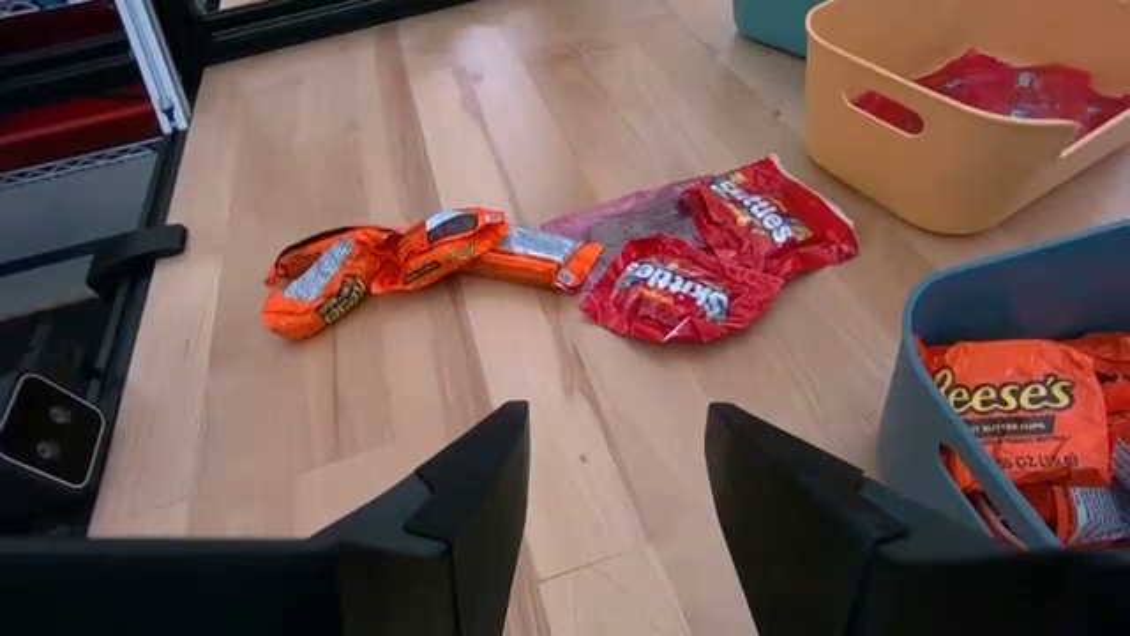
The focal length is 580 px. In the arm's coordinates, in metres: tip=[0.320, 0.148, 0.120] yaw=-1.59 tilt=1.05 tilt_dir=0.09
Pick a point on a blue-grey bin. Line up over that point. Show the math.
Blue-grey bin: pixel (1049, 290)
Spot straight below the gripper: (659, 595)
Gap right in the picture ≈ 0.152 m
Gap up in the picture ≈ 0.087 m
Picture right, in the arm's axes = (cos(yaw), sin(yaw)) = (cos(-1.59), sin(-1.59)) = (-0.019, -1.000)
Picture up, in the arm's axes = (-sin(yaw), cos(yaw)) = (1.000, -0.019)
Move = gap right × picture right + gap up × picture up = 0.152 × (-0.019, -1.000) + 0.087 × (1.000, -0.019) = (0.084, -0.154) m
Goal = tip + move = (0.320, 0.148) + (0.084, -0.154) = (0.404, -0.006) m
Distance to move = √(0.084² + (-0.154)²) = 0.175 m
Lined up before moving (within 0.02 m)? 0.175 ≥ 0.02, so no
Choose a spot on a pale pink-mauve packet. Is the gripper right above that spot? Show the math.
Pale pink-mauve packet: pixel (648, 212)
Spot straight below the gripper: (659, 595)
Gap right in the picture ≈ 0.013 m
Gap up in the picture ≈ 0.205 m
Picture right, in the arm's axes = (cos(yaw), sin(yaw)) = (cos(-1.59), sin(-1.59)) = (-0.019, -1.000)
Picture up, in the arm's axes = (-sin(yaw), cos(yaw)) = (1.000, -0.019)
Move = gap right × picture right + gap up × picture up = 0.013 × (-0.019, -1.000) + 0.205 × (1.000, -0.019) = (0.205, -0.017) m
Goal = tip + move = (0.320, 0.148) + (0.205, -0.017) = (0.525, 0.131) m
Distance to move = √(0.205² + (-0.017)²) = 0.206 m
Lined up (within 0.02 m)? 0.206 ≥ 0.02, so no
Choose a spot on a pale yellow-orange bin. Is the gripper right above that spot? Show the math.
Pale yellow-orange bin: pixel (956, 175)
Spot straight below the gripper: (659, 595)
Gap right in the picture ≈ 0.157 m
Gap up in the picture ≈ 0.170 m
Picture right, in the arm's axes = (cos(yaw), sin(yaw)) = (cos(-1.59), sin(-1.59)) = (-0.019, -1.000)
Picture up, in the arm's axes = (-sin(yaw), cos(yaw)) = (1.000, -0.019)
Move = gap right × picture right + gap up × picture up = 0.157 × (-0.019, -1.000) + 0.170 × (1.000, -0.019) = (0.167, -0.160) m
Goal = tip + move = (0.320, 0.148) + (0.167, -0.160) = (0.487, -0.012) m
Distance to move = √(0.167² + (-0.160)²) = 0.231 m
Lined up (within 0.02 m)? 0.231 ≥ 0.02, so no
